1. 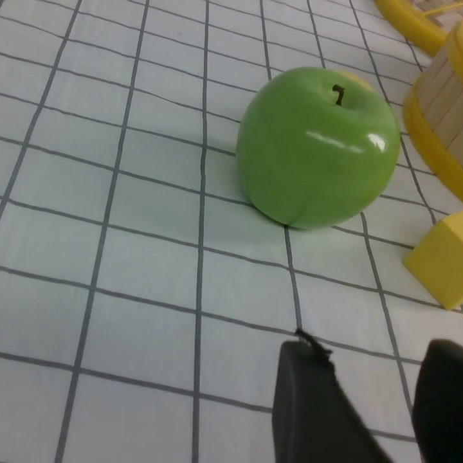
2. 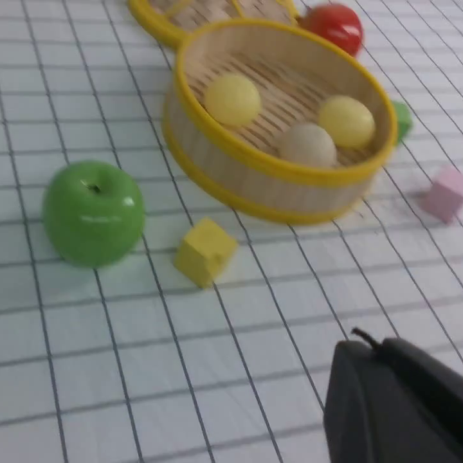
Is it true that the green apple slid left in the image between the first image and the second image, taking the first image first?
yes
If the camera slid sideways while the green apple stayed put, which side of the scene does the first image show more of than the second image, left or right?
left
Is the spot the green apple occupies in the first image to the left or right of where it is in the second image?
right
